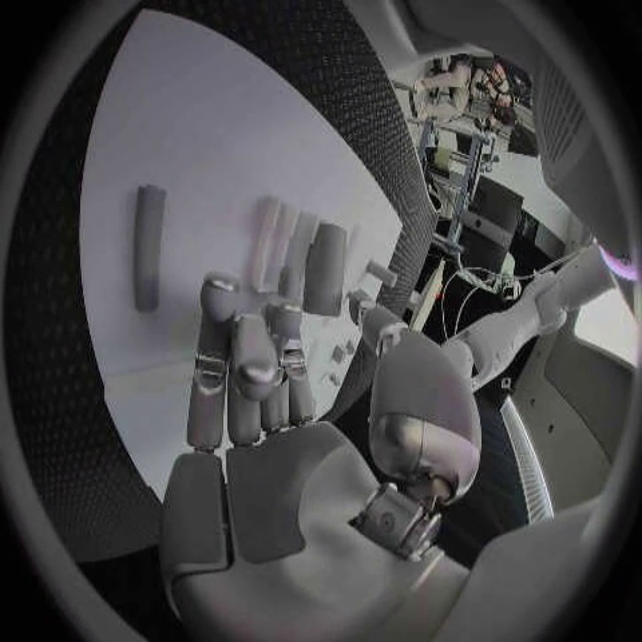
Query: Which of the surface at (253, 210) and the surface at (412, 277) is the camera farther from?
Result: The surface at (412, 277).
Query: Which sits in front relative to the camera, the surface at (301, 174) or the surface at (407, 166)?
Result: The surface at (301, 174) is nearer.
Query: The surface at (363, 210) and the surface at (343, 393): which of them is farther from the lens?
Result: The farther one is the surface at (343, 393).
